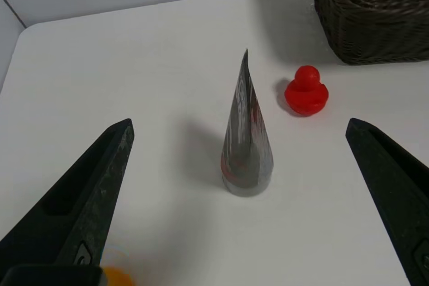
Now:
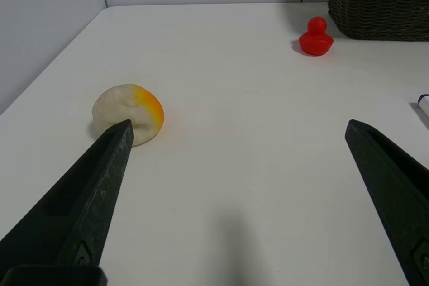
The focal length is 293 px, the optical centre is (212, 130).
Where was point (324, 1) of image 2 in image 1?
out of view
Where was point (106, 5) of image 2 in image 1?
[23, 25]
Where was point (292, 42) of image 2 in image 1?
[275, 87]
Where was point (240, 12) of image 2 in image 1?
[201, 22]
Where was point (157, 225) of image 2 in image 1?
out of view
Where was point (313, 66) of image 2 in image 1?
[306, 130]
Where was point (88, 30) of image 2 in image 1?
[12, 89]
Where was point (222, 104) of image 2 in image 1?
[207, 229]
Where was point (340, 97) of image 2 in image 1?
[341, 193]
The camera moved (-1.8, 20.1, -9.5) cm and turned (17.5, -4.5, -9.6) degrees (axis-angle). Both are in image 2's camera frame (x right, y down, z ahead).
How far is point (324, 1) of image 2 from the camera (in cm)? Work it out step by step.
Match in image 1: out of view, so can't triangulate
Depth ≈ 59.0 cm
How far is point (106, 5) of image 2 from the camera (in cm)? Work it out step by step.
Match in image 1: (23, 25)
Lens distortion: small
Without the rotation = (23, 25) rotated by (-17.5, 4.5, 9.6) degrees = (76, 96)
Shift in y = 96 - 5 = 91 px
Pixels from centre = 96 - 130 = -34 px
Depth = (focal length × move down - pixels from centre × move ahead) / shift = (293 × 20.1 - (-34) × (-9.5)) / 91 = (5889.3 - 323) / 91 = 5566.3 / 91 = 61.2 cm
